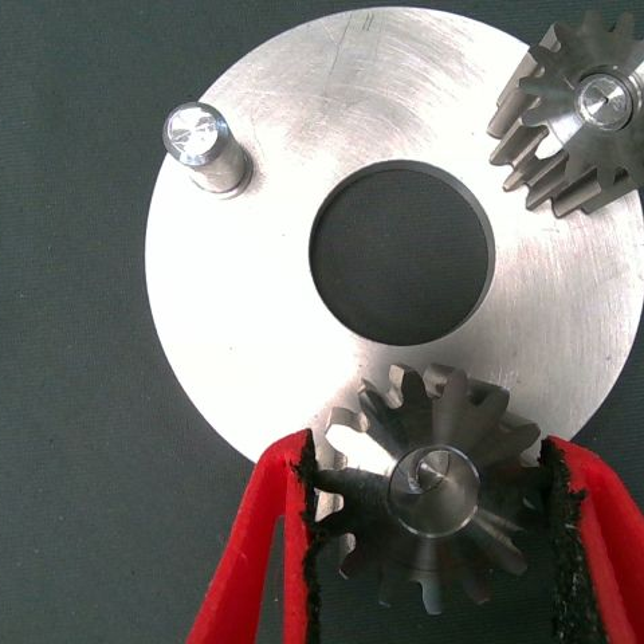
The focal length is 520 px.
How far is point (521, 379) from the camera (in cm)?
14.0
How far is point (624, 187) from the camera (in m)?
0.119
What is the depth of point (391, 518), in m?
0.087
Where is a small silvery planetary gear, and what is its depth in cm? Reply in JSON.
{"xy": [585, 124], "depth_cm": 11.5}
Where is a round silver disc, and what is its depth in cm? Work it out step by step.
Location: (353, 93)
Edge pixels: (147, 247), (641, 210)
Size in pixels = sqrt((641 - 147)**2 + (247 - 210)**2) = 495 px
Physical size ~ 13.3 cm
Depth = focal length * physical size / size in pixels = 520 * 13.3 / 495 = 14.0 cm
